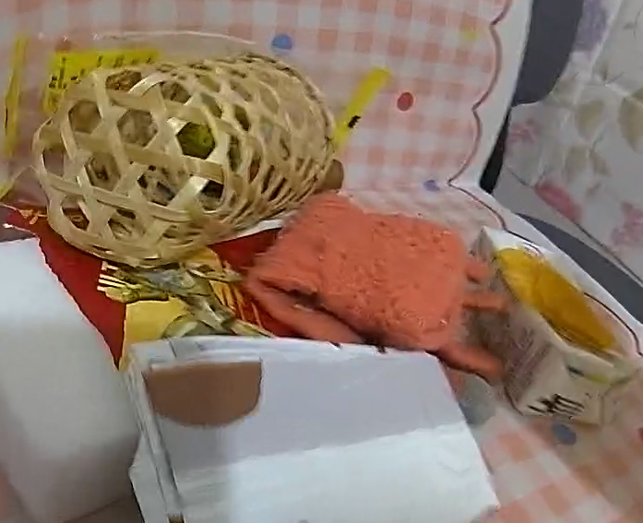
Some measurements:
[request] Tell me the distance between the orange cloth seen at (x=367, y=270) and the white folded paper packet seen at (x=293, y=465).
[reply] Roughly 9.3 cm.
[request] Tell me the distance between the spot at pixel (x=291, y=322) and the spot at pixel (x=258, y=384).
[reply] Roughly 5.9 cm.
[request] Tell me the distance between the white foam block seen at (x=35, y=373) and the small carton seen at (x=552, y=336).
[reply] Roughly 20.5 cm.
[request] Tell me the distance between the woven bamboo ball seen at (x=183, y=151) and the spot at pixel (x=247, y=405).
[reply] Roughly 7.9 cm.
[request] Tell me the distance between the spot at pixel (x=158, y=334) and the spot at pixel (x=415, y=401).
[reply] Roughly 8.2 cm.
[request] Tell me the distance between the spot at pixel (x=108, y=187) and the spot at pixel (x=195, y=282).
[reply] Roughly 5.1 cm.
